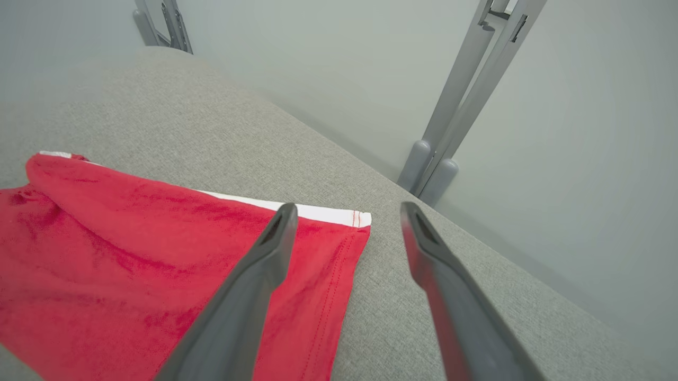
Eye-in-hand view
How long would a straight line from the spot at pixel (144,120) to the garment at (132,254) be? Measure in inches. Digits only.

8.1

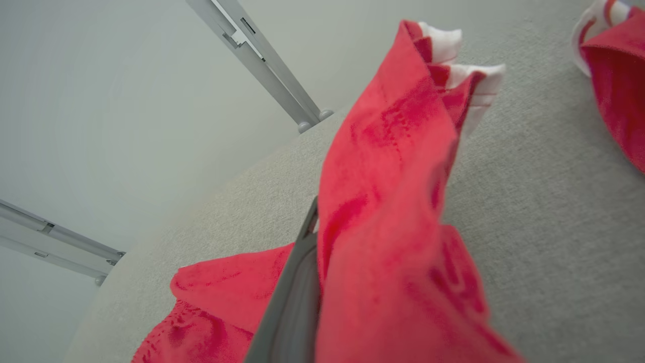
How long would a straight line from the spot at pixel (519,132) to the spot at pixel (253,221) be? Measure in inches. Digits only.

9.8

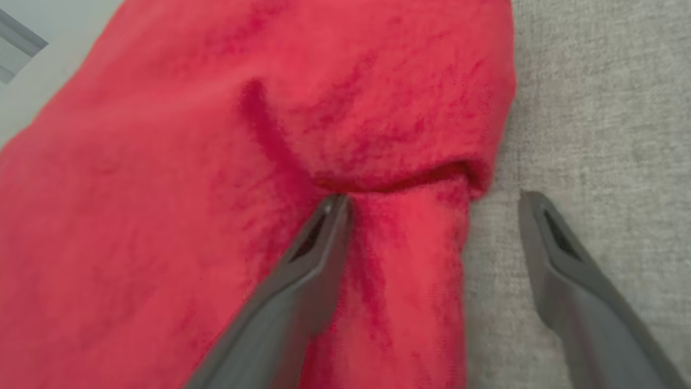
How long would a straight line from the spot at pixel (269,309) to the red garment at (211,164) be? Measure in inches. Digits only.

1.4

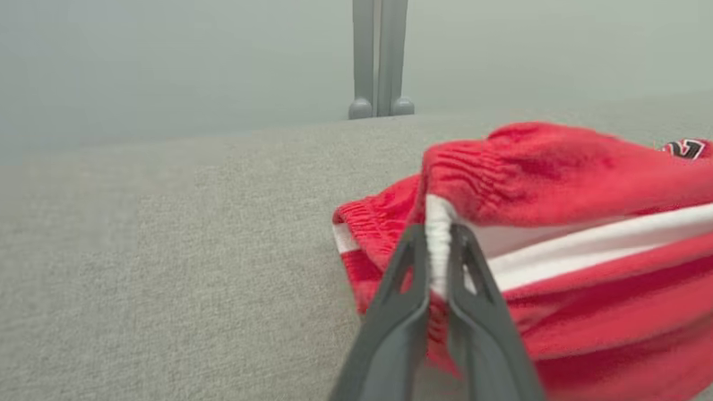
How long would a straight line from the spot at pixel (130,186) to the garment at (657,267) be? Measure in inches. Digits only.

12.8

